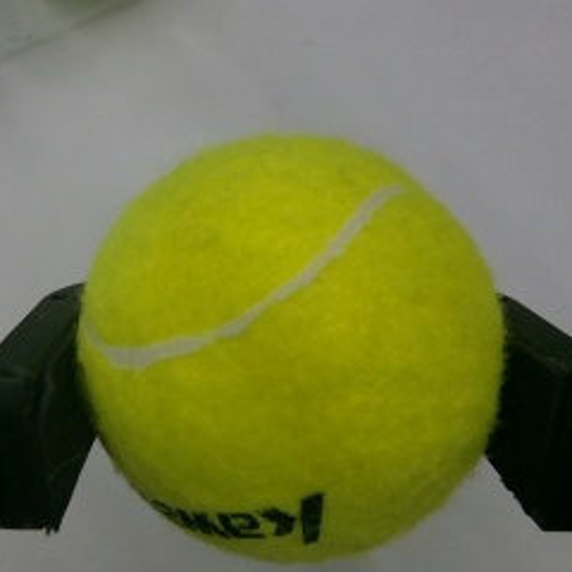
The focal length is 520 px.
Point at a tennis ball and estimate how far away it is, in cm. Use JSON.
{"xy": [291, 332], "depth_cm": 6.0}
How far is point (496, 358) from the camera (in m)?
0.071
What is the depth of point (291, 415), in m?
0.061
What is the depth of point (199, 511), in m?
0.067
